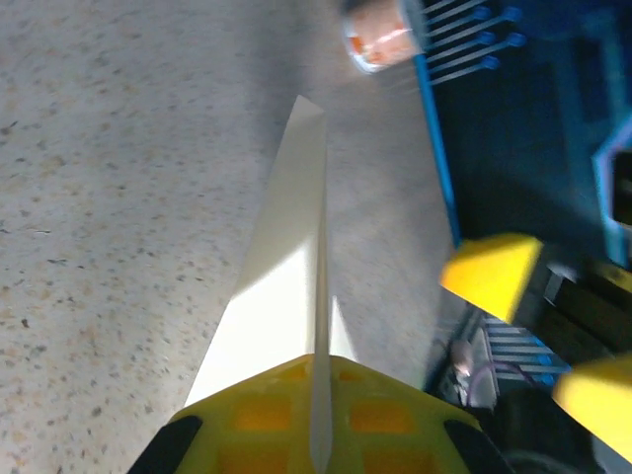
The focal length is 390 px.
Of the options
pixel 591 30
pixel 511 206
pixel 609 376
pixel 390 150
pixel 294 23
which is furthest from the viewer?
pixel 511 206

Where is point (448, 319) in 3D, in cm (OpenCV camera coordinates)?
(18.9, 11.8, 54.6)

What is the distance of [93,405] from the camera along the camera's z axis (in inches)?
6.41

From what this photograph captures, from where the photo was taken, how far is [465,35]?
1.951 feet

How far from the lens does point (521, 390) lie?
387 millimetres

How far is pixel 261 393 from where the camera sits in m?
0.07

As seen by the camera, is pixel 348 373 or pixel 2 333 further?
pixel 2 333

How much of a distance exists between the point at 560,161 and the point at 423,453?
0.64 m

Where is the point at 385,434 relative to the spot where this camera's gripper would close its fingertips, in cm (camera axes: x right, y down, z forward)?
(1.0, -0.3, -3.3)

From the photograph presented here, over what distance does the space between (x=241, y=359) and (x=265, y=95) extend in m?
0.18

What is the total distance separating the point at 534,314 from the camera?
249 millimetres

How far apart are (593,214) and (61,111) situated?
0.66 metres

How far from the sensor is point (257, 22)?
0.28m

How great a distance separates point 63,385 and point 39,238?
0.06 metres

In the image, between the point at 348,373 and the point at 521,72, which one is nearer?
the point at 348,373

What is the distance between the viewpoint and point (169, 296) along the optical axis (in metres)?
0.20

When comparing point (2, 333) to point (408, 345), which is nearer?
point (2, 333)

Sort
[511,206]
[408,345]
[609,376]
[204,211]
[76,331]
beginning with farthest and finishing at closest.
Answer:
[511,206]
[408,345]
[204,211]
[76,331]
[609,376]

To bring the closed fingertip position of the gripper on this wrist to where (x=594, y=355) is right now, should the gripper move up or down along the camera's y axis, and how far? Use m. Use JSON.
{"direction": "down", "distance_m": 0.031}

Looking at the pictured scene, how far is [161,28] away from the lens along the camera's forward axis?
0.706 feet

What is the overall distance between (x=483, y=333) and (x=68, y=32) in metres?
0.70

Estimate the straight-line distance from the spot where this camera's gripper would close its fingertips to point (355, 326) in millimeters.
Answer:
256

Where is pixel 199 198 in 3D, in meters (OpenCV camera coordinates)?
(-0.067, -0.022, 0.223)

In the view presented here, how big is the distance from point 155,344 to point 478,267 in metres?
0.18

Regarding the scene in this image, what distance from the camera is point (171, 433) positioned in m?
0.06

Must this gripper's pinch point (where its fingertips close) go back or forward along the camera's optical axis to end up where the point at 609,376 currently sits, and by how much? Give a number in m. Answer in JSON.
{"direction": "forward", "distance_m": 0.037}

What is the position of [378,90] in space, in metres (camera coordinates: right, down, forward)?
(0.074, -0.172, 0.451)
